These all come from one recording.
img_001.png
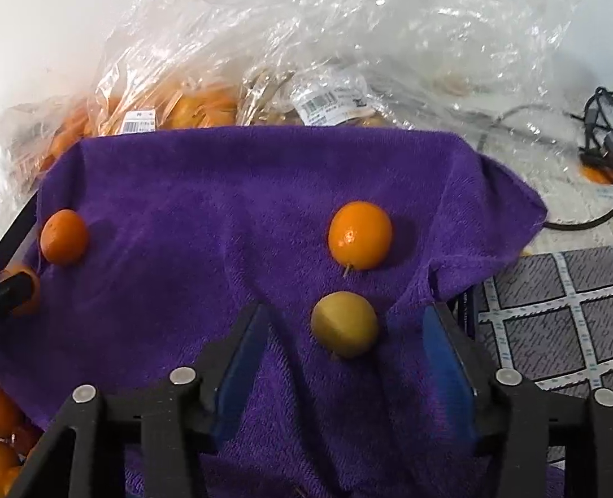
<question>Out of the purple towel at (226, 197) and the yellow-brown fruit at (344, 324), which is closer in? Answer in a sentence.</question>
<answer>In the comparison between the purple towel at (226, 197) and the yellow-brown fruit at (344, 324), the closer to the camera is the yellow-brown fruit.</answer>
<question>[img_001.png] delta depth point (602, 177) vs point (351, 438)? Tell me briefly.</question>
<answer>The range offset of point (602, 177) beyond point (351, 438) is 6.1 centimetres.</answer>
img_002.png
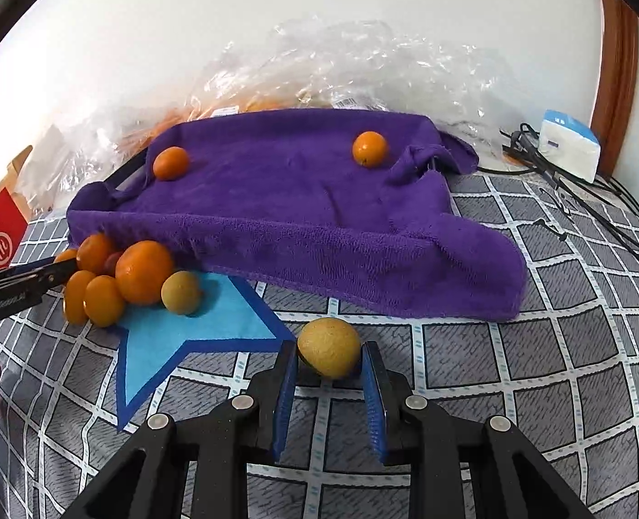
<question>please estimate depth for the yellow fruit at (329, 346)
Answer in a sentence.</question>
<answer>The depth at the yellow fruit at (329, 346) is 10.4 centimetres.</answer>
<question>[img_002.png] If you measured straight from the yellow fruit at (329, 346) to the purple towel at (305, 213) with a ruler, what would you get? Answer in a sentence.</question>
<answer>The real-world distance between the yellow fruit at (329, 346) and the purple towel at (305, 213) is approximately 10.8 centimetres.</answer>
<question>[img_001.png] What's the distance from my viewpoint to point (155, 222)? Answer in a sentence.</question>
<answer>The distance between the camera and point (155, 222) comes out to 22.1 centimetres.</answer>
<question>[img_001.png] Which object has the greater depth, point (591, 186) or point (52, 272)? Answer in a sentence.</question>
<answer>Comparing how far point (591, 186) and point (52, 272) are from the camera, the farther is point (52, 272).</answer>
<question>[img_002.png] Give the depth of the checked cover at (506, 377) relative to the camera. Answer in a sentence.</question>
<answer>The distance between the lens and the checked cover at (506, 377) is 10.2 centimetres.</answer>
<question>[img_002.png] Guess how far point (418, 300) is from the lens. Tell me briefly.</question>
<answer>From the lens, point (418, 300) is about 12.9 centimetres away.</answer>
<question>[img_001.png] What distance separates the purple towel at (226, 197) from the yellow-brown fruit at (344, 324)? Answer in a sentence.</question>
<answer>The real-world distance between the purple towel at (226, 197) and the yellow-brown fruit at (344, 324) is approximately 12.7 centimetres.</answer>
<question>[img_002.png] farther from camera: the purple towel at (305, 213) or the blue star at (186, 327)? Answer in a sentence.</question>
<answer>Between the purple towel at (305, 213) and the blue star at (186, 327), the one lying at greater depth is the purple towel.</answer>
